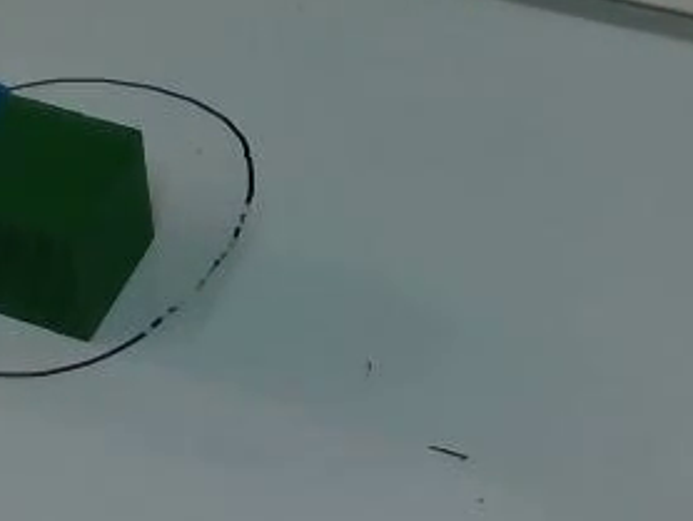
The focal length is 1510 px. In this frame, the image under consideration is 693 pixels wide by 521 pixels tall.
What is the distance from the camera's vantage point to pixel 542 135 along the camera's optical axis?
53.9 cm

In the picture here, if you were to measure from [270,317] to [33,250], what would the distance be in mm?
79

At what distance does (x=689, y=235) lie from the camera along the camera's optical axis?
1.660ft

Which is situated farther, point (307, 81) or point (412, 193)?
point (307, 81)

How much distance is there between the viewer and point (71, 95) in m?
0.546

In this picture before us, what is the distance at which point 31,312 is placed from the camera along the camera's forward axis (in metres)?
0.466

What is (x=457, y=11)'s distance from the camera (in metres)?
0.586

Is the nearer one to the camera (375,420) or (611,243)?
(375,420)

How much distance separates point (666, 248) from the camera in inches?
19.77

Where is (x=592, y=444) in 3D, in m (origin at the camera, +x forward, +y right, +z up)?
(0.446, 0.071, -0.054)

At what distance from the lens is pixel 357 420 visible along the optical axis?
0.450 metres

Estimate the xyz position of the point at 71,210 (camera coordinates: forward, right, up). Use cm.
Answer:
(44.1, -8.1, 1.5)

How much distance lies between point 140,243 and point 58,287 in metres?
0.043

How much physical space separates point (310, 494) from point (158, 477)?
0.044m

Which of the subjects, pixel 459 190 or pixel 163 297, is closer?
pixel 163 297

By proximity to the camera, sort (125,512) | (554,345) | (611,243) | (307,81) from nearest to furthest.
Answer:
(125,512) < (554,345) < (611,243) < (307,81)

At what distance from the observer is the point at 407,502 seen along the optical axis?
1.412 feet

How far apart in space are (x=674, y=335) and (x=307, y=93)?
6.33 inches

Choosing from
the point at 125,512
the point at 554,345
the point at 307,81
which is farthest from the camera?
the point at 307,81

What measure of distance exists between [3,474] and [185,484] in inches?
2.08

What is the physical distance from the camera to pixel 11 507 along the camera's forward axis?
42.5 centimetres

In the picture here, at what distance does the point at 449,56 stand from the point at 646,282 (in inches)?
4.97

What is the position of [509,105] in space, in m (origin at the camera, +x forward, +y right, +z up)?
(0.549, 0.058, 0.055)
